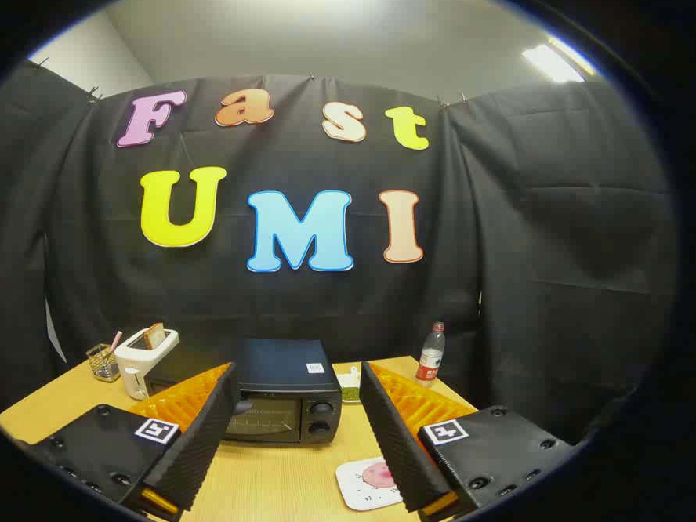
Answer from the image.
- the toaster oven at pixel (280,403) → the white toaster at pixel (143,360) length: 31.7 centimeters.
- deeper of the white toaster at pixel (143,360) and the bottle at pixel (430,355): The bottle.
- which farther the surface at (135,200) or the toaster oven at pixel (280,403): The surface at (135,200).
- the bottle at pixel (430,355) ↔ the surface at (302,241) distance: 54.3 centimeters.
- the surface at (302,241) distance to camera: 78.4 centimeters.
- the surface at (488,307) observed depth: 80.5 centimeters.
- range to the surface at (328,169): 80.1 centimeters.
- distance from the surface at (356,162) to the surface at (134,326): 103.1 centimeters.
